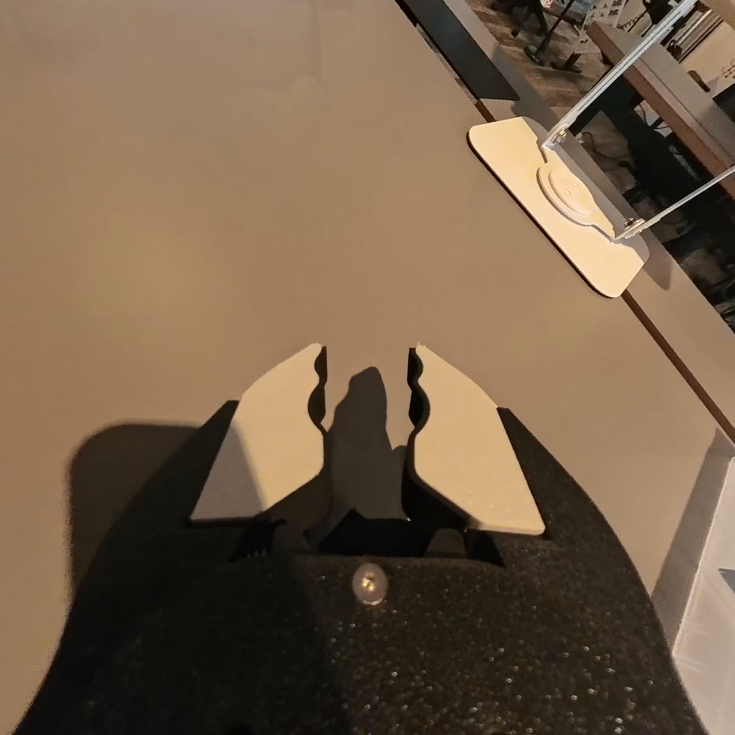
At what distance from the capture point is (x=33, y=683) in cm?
9.3

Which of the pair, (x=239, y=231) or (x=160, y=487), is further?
(x=239, y=231)

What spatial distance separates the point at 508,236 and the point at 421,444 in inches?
10.42

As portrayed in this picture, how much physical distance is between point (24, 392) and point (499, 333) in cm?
25.4

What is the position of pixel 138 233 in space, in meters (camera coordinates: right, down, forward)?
(-0.115, -0.067, 0.155)

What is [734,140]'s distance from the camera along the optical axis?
3.978ft

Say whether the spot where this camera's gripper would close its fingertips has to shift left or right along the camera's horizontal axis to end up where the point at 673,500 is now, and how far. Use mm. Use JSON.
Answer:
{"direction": "right", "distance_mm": 226}

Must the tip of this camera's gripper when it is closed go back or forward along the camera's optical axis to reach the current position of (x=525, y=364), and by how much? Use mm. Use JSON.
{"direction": "forward", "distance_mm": 80}

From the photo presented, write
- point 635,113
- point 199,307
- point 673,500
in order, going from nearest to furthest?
point 199,307 → point 673,500 → point 635,113

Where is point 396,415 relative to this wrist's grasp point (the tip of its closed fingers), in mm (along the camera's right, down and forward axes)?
(15, 35, 27)

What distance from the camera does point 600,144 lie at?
276.1 centimetres

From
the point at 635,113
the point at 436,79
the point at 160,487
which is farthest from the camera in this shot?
the point at 635,113

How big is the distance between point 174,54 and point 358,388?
0.259 m

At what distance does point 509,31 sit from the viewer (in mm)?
2991

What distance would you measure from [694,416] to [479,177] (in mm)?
297

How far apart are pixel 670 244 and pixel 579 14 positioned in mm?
4269

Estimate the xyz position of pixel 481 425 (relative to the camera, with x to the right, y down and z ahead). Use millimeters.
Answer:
(32, 16, 87)

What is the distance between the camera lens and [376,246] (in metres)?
0.213

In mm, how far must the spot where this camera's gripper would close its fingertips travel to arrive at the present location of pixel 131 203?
146

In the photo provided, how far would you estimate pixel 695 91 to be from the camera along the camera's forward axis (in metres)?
1.318

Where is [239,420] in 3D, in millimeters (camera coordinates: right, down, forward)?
(-36, 15, 86)

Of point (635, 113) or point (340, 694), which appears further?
point (635, 113)

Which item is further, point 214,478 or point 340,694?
point 214,478

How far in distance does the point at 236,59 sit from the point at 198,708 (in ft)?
1.119

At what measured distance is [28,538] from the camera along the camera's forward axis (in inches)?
4.07

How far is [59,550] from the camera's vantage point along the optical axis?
0.344ft

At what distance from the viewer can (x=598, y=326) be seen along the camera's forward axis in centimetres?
27.8
